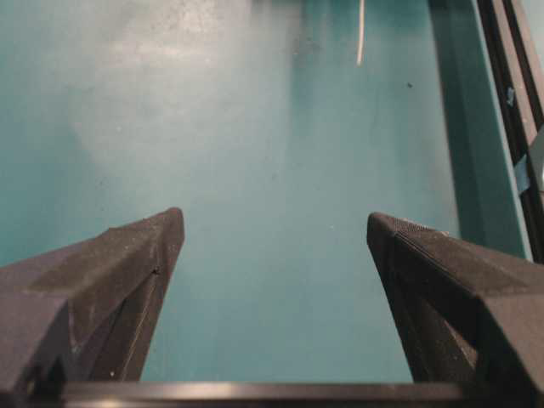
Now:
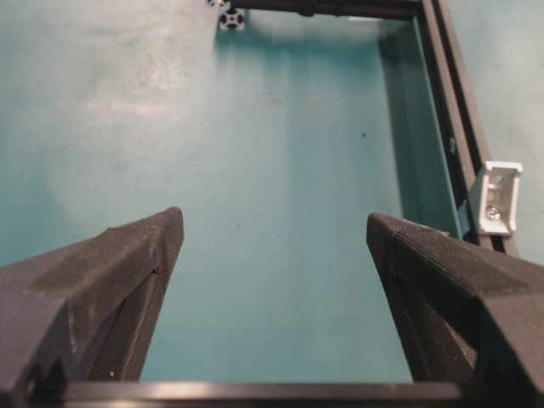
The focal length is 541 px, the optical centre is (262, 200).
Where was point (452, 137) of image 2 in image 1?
[510, 86]
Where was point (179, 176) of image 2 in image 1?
[212, 123]
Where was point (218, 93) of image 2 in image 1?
[254, 37]
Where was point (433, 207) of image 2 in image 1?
[484, 165]
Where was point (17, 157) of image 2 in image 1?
[41, 99]
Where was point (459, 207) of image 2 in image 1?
[516, 164]
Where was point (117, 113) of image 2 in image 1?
[146, 56]
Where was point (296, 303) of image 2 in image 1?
[335, 261]
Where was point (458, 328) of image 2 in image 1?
on the gripper
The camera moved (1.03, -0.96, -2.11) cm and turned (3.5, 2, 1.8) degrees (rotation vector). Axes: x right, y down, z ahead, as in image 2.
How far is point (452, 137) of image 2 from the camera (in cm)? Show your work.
In image 1: (510, 86)
Lens distortion: small
Corrected for the turn = (510, 86) rotated by (-3.5, -2, -1.8) degrees = (482, 114)
Shift in x = 482 - 452 = 30 px
Pixels from centre = 482 - 262 = 220 px
Depth = (focal length * move right - pixels from centre * move ahead) / shift = (541 * 1.03 - 220 * (-2.11)) / 30 = (557.23 - (-464.2)) / 30 = 1021.43 / 30 = 34.0 cm
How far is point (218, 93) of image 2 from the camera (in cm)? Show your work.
In image 1: (254, 37)
Lens distortion: small
Corrected for the turn = (254, 37) rotated by (-3.5, -2, -1.8) degrees = (231, 73)
Shift in y = 73 - 93 = -20 px
Pixels from centre = 73 - 200 = -127 px
Depth = (focal length * move down - pixels from centre * move ahead) / shift = (541 * (-0.96) - (-127) * (-2.11)) / (-20) = (-519.36 - 267.97) / (-20) = -787.33 / (-20) = 39.4 cm
